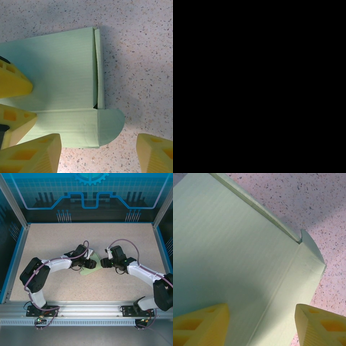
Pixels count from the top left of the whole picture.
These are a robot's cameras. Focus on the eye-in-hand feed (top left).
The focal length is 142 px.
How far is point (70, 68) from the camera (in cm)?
16.5
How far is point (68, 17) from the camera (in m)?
0.235
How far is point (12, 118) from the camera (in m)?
0.115
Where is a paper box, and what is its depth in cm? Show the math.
Location: (60, 83)
Edges: (45, 35), (64, 147)
Size in the image = √((64 - 45)² + (147 - 35)²) = 114 px
True size ≈ 14.2 cm
Depth = focal length · true size / size in the image = 142 · 14.2 / 114 = 17.7 cm
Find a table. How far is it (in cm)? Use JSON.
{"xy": [160, 54], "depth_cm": 18.7}
